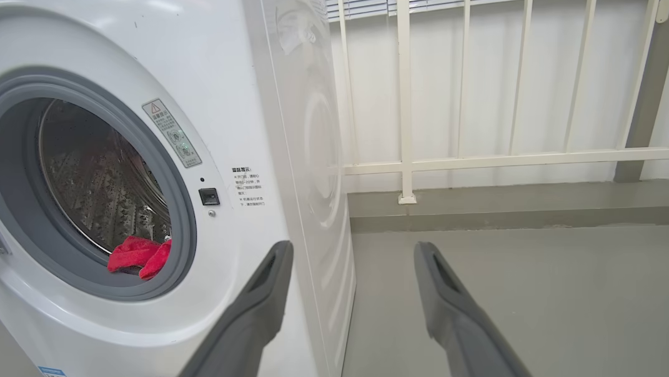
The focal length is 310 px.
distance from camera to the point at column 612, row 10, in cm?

93.7 centimetres.

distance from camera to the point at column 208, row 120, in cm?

32.5 centimetres.

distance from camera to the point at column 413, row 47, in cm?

104.3 centimetres.

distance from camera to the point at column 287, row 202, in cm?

36.5 centimetres.

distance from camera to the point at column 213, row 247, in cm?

41.0 centimetres.

